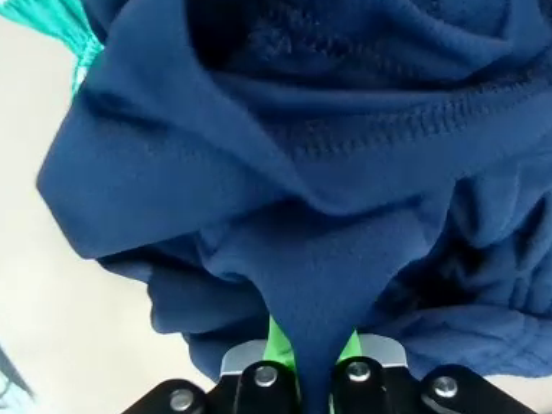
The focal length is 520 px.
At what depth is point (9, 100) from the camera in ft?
1.00

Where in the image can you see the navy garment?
(330,100)

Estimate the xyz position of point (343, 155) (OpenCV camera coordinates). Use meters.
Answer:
(0.014, -0.011, 0.110)

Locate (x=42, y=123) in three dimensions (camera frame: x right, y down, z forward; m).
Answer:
(-0.148, -0.052, 0.308)

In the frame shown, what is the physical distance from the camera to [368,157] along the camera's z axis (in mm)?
111

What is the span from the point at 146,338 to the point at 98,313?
0.04 metres

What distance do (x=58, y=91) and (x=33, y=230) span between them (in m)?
0.10

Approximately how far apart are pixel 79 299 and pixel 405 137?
1.040 ft

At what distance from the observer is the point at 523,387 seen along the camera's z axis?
35.2 cm

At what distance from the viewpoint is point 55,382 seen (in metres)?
0.41

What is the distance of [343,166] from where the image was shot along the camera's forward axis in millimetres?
110

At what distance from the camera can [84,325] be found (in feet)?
1.23

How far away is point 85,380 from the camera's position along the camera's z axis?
1.317 feet

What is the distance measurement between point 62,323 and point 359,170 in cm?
33.8

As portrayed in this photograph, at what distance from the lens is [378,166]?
4.37 inches
